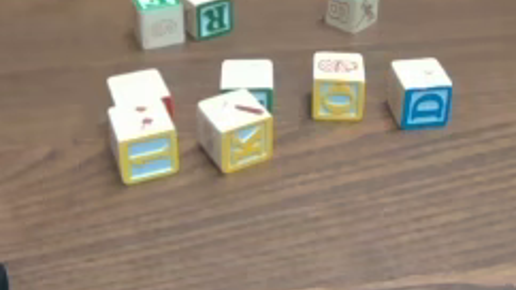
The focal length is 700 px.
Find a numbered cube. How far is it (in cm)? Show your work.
Position in the image: (342, 79)
Endpoints: (337, 121), (341, 55)
Size in the image = sqrt((341 - 337)**2 + (121 - 55)**2) = 66 px
Real size ~ 4.0 cm
Depth = focal length * real size / size in the image = 700 * 4.0 / 66 = 42.4 cm
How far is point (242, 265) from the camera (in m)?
0.320
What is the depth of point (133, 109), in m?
0.371
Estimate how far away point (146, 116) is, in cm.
36.6
